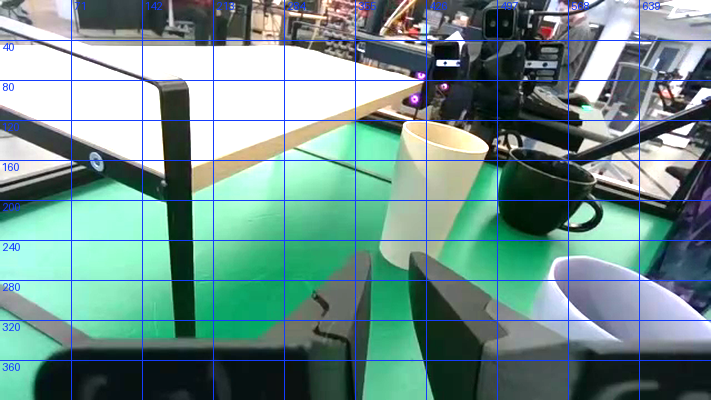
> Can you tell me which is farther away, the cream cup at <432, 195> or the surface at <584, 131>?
the surface at <584, 131>
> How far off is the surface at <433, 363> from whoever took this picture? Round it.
roughly 8 cm
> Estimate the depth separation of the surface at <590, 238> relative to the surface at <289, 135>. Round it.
roughly 29 cm
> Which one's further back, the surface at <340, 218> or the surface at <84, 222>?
the surface at <340, 218>
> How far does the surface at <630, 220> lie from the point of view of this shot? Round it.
roughly 57 cm
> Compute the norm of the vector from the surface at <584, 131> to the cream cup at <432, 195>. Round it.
roughly 77 cm
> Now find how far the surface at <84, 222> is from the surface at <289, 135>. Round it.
roughly 25 cm
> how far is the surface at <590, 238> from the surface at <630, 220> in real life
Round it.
roughly 15 cm
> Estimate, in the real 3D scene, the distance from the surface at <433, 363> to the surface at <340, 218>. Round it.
roughly 32 cm
